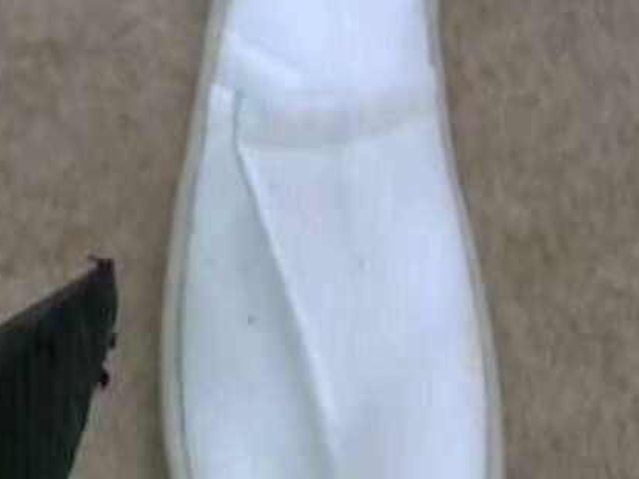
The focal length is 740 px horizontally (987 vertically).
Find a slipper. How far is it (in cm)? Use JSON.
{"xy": [327, 251], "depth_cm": 24.1}
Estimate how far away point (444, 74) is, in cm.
29.4
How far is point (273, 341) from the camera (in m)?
0.232
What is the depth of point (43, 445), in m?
0.097
